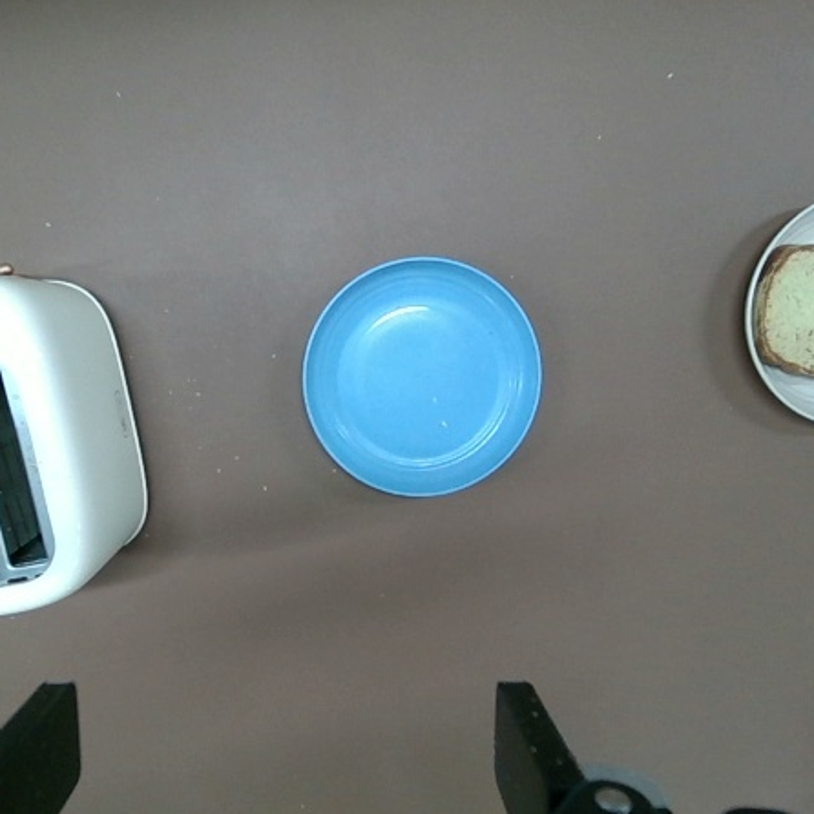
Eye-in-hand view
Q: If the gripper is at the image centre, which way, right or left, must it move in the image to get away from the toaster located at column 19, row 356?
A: Right.
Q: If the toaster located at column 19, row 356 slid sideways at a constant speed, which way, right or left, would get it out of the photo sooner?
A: Left.
